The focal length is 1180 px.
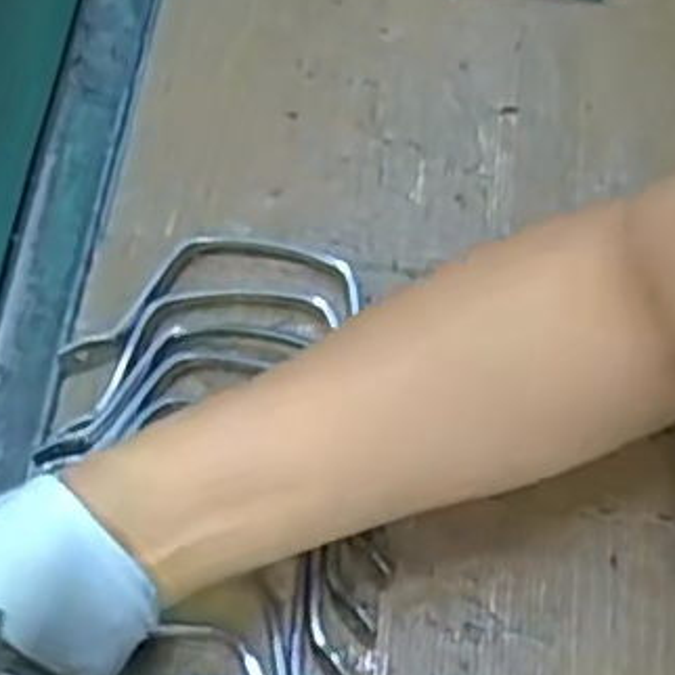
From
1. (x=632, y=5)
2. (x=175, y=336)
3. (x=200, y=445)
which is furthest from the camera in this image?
(x=632, y=5)

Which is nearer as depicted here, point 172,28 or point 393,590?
point 393,590

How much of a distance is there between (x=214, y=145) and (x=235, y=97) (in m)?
0.031

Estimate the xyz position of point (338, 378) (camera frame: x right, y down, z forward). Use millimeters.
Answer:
(0, 13, 388)

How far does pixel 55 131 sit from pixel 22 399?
145 mm

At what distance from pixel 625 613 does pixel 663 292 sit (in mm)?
143

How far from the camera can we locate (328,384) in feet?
1.276

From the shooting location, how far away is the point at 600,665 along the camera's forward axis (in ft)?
1.466

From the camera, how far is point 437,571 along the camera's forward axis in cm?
46.1

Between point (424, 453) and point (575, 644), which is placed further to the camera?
point (575, 644)

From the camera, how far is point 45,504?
37.3 centimetres

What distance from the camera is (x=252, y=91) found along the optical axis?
575 millimetres

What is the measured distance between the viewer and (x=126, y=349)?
0.499m

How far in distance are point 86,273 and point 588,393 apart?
0.239 metres

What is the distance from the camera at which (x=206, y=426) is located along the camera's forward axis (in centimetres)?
38.7

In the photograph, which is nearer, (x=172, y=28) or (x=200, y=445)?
(x=200, y=445)

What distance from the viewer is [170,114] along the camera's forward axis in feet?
1.852

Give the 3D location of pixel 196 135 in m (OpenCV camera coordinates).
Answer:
(-0.068, -0.097, 0.561)

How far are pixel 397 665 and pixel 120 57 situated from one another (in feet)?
1.047

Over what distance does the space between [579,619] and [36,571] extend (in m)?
0.207

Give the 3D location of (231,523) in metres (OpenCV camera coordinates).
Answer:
(-0.034, 0.060, 0.386)

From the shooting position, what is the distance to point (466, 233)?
532 mm

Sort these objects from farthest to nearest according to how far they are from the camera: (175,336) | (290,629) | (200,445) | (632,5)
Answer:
(632,5)
(175,336)
(290,629)
(200,445)
